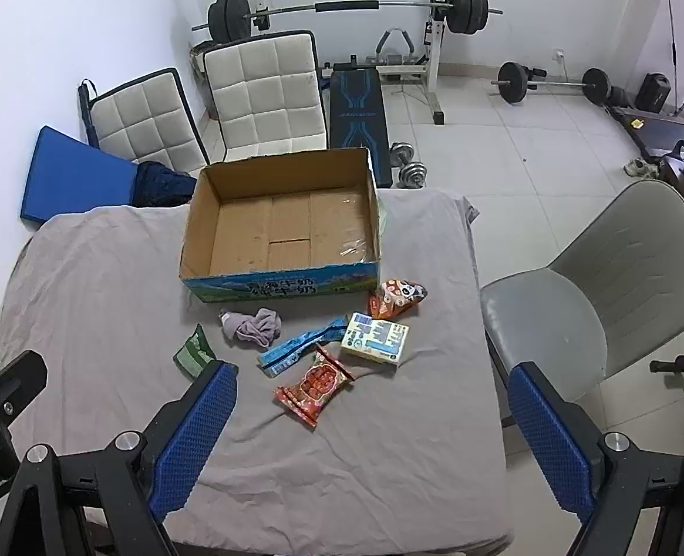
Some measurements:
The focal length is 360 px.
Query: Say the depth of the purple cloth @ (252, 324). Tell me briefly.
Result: The purple cloth @ (252, 324) sits 579 millimeters from the camera.
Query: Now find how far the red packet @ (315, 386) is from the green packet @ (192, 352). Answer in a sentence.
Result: Measured point to point, the green packet @ (192, 352) and the red packet @ (315, 386) are 219 millimeters apart.
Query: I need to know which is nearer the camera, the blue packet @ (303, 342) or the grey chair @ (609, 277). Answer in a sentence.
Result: Of the blue packet @ (303, 342) and the grey chair @ (609, 277), nearest the camera position is the blue packet.
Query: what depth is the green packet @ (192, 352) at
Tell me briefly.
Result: The depth of the green packet @ (192, 352) is 572 millimeters.
